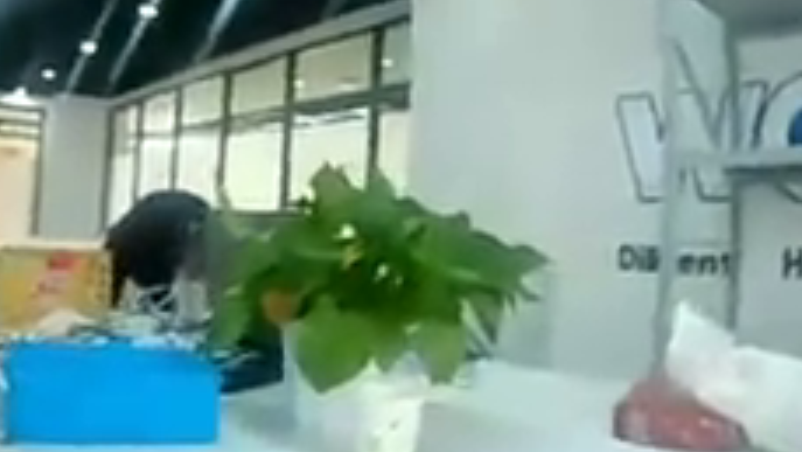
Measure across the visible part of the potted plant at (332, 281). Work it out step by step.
Physical size ≈ 27.0 cm
Opposite edges: (262, 233), (459, 367)
Size in pixels = √((459 − 262)² + (367 − 233)²) = 238 px
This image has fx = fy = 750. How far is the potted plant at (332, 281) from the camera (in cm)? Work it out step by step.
Distance = focal length × physical size ÷ size in pixels = 750 × 27.0 ÷ 238 = 85.1 cm
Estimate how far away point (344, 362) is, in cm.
73.8
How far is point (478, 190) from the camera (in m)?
3.490
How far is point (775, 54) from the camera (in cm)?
239.0
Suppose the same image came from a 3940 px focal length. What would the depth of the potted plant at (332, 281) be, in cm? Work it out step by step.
Distance = focal length × physical size ÷ size in pixels = 3940 × 27.0 ÷ 238 = 447.0 cm
